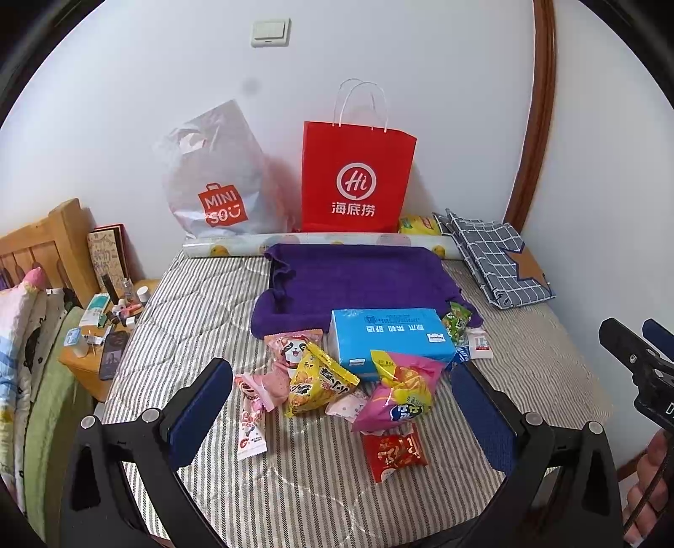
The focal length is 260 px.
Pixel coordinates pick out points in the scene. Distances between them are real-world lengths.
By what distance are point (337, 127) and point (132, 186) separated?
587 mm

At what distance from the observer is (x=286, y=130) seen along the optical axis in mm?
528

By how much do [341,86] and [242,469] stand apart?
724 mm

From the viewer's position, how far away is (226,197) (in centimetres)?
45.6

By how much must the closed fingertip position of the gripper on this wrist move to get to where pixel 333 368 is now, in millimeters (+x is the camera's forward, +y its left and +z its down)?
(143, 9, 54)

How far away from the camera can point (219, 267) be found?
19.05 inches

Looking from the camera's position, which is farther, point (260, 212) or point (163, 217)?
point (163, 217)

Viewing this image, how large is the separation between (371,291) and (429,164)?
42.1cm

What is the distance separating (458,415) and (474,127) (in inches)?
28.04

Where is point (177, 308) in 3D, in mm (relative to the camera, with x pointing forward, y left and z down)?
(381, 284, 37)

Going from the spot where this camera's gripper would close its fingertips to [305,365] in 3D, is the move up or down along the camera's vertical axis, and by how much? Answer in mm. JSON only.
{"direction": "down", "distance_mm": 48}

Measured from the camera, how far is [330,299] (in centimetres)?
43.8

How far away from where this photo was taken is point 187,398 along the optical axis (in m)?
0.071

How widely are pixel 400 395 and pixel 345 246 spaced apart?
0.348 metres

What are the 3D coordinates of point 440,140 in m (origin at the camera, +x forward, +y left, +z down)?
(0.584, -0.265, -0.396)

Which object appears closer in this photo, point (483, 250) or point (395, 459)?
point (395, 459)

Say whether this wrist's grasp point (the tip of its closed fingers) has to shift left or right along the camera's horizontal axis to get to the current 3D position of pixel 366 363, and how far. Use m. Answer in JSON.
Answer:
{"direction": "right", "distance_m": 0.028}

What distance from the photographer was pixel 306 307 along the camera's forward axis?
416 mm

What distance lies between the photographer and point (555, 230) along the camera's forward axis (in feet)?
1.858

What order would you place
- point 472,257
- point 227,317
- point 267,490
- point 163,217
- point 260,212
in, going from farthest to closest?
point 163,217 > point 472,257 > point 260,212 > point 227,317 > point 267,490

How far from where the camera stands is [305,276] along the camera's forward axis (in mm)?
482

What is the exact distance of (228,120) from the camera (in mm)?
345

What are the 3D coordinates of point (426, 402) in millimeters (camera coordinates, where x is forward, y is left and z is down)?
(254, -92, 126)

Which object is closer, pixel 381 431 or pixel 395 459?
pixel 395 459

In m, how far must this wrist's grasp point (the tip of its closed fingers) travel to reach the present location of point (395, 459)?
0.179

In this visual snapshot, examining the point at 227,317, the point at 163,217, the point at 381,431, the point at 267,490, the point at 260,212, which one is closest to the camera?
the point at 267,490

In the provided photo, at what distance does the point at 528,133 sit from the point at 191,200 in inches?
37.84
